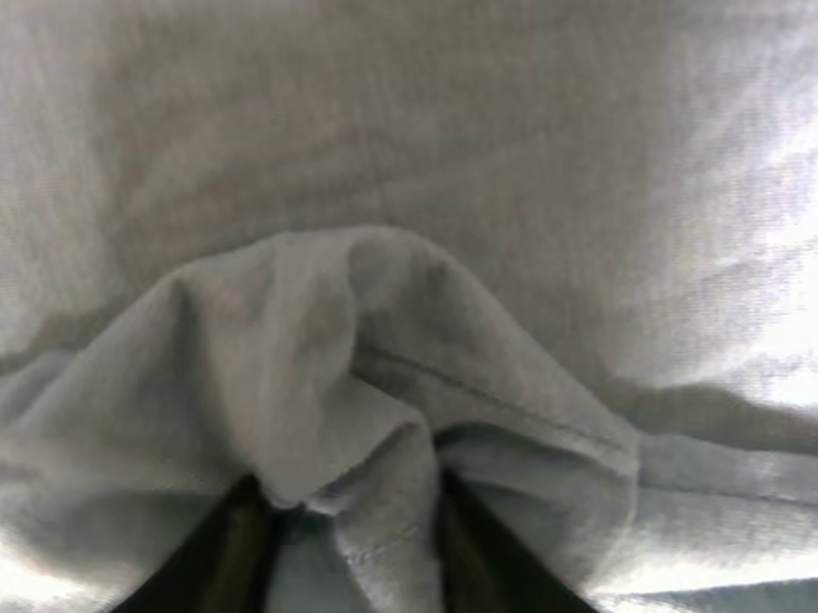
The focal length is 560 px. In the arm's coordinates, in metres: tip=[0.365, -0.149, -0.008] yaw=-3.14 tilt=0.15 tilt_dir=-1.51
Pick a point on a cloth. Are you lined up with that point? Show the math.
Cloth: at (319, 365)
Where the gripper would land: (343, 503)
Offset right in the image ~ -0.003 m
Offset up in the image ~ 0.028 m
Image right, in the arm's axes = (cos(yaw), sin(yaw)) = (cos(-3.14), sin(-3.14)) = (-1.000, -0.002)
Image up, in the arm's axes = (-sin(yaw), cos(yaw)) = (0.002, -1.000)
Move = offset right * image right + offset up * image up = -0.003 * (-1.000, -0.002) + 0.028 * (0.002, -1.000) = (0.003, -0.028) m
New position = tip + move = (0.365, -0.149) + (0.003, -0.028) = (0.368, -0.177) m
Length of the move = sqrt(0.003**2 + (-0.028)**2) = 0.028 m
Lined up (within 0.02 m)? 0.028 >= 0.02, so no
